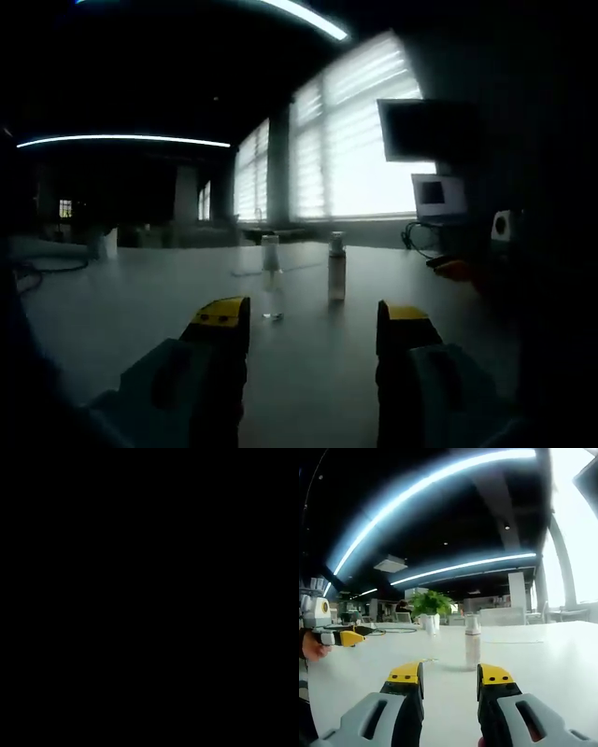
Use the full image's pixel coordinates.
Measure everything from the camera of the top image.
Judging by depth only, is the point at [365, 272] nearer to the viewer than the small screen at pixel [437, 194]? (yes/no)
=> Yes
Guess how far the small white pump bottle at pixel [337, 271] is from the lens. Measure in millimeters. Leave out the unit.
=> 330
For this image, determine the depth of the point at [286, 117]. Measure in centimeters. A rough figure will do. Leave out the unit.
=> 266
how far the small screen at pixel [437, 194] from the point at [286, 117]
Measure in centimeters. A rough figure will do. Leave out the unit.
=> 244
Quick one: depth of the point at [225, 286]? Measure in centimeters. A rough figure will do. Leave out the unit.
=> 41
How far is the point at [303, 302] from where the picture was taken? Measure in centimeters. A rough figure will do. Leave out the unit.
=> 33
